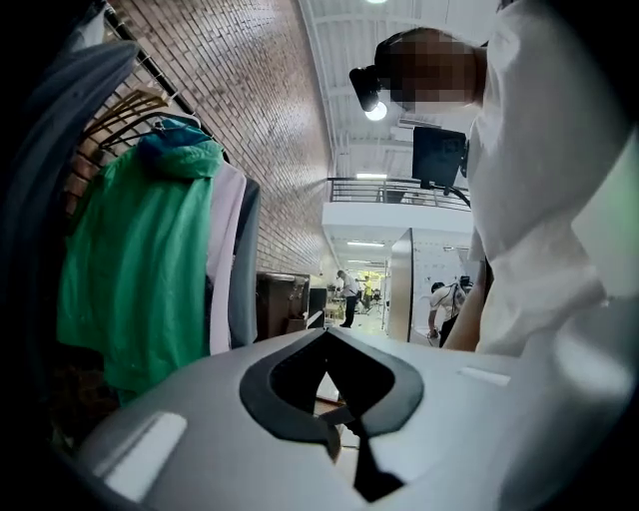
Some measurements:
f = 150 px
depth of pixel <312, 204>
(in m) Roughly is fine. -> 2.7
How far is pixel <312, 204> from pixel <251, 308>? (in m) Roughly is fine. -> 2.5
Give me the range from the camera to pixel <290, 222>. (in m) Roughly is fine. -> 1.8
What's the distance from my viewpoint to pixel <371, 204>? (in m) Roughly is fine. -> 3.5
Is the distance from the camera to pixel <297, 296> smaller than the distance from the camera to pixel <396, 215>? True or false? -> true
